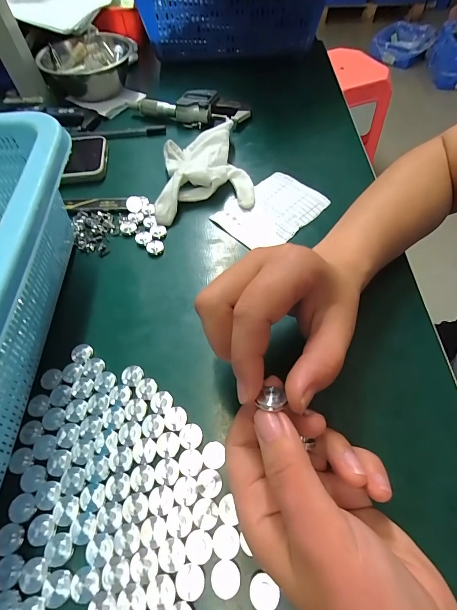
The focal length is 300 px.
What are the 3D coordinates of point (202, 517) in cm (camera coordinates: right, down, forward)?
(-1.5, 12.3, 17.7)

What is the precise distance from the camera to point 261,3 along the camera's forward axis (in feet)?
1.340

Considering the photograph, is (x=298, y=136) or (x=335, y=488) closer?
(x=335, y=488)

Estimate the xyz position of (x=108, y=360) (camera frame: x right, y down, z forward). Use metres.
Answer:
(-0.092, 0.043, 0.234)

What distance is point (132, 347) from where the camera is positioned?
0.241m

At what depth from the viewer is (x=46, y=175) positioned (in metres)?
0.193

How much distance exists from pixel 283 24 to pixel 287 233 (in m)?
0.391

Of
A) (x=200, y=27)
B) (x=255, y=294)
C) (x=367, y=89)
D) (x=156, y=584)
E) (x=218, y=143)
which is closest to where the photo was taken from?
(x=255, y=294)

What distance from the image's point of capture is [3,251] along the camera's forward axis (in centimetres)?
17.9

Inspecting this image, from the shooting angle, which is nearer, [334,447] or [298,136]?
[334,447]

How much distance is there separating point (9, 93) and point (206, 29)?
0.996ft

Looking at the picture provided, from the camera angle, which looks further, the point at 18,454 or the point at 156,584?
the point at 18,454

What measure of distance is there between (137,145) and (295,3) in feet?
0.924

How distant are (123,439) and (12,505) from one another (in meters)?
0.072

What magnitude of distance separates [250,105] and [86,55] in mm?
248

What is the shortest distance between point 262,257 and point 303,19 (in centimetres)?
49.8

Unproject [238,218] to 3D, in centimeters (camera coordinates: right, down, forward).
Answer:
(1.0, -8.8, 30.8)

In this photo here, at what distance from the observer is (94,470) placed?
0.631 feet

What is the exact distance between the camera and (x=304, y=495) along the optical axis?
0.368 ft

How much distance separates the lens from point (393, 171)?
0.272m

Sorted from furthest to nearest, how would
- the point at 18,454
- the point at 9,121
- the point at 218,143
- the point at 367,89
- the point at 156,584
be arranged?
the point at 367,89
the point at 218,143
the point at 9,121
the point at 18,454
the point at 156,584

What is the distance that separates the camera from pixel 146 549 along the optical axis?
0.171m

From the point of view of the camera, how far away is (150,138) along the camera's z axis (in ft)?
1.283
